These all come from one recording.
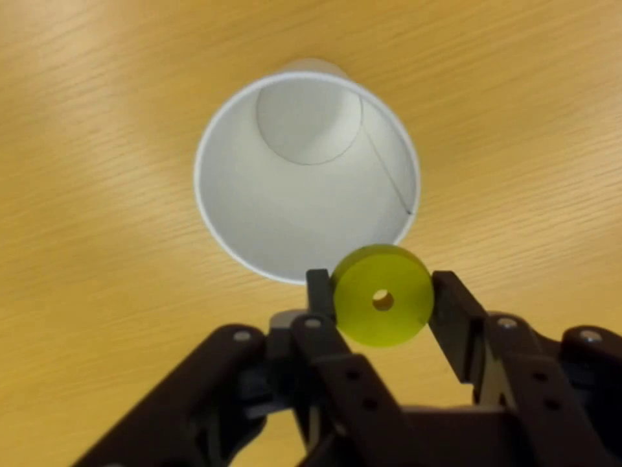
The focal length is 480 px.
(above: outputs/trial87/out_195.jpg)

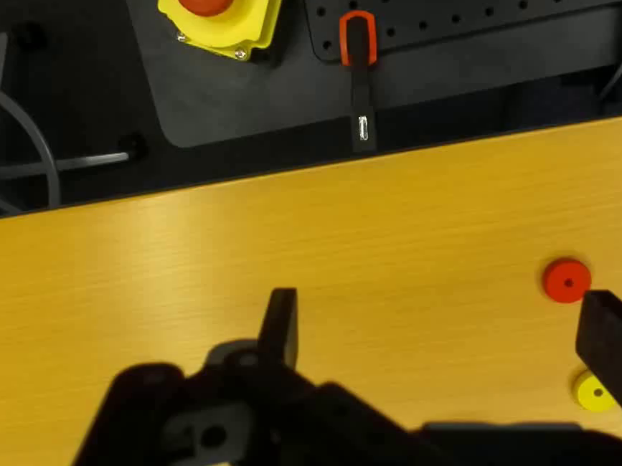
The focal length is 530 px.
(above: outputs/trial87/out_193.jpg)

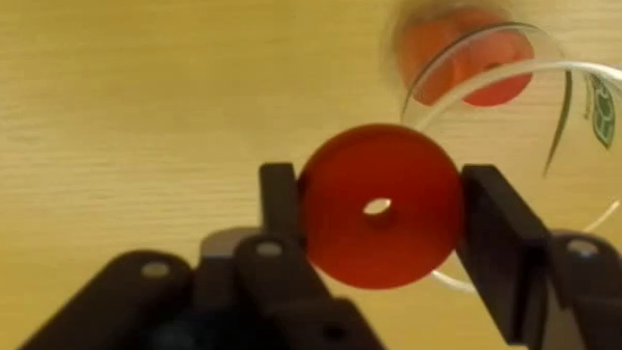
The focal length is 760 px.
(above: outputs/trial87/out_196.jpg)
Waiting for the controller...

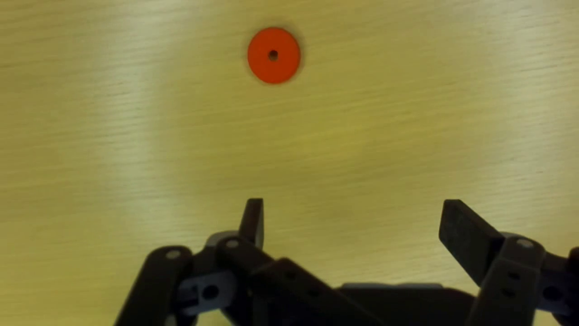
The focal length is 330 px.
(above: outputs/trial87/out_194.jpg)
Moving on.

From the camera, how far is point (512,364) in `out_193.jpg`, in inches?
17.7 inches
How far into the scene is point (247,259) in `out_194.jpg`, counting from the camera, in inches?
4.1 inches
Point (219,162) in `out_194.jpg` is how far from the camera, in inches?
10.5 inches
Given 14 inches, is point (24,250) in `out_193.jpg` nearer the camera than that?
No
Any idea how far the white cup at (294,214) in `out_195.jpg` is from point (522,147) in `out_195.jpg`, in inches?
5.8 inches
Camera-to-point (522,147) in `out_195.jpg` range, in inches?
11.3 inches
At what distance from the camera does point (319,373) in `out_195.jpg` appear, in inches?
3.8 inches
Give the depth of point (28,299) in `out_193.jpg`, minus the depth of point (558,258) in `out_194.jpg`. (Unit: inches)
15.1 inches
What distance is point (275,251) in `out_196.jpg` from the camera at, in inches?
5.0 inches
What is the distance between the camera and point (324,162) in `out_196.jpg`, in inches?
6.4 inches
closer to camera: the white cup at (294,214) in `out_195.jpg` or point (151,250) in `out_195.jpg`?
The white cup at (294,214) in `out_195.jpg`
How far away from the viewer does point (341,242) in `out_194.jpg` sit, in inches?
11.2 inches
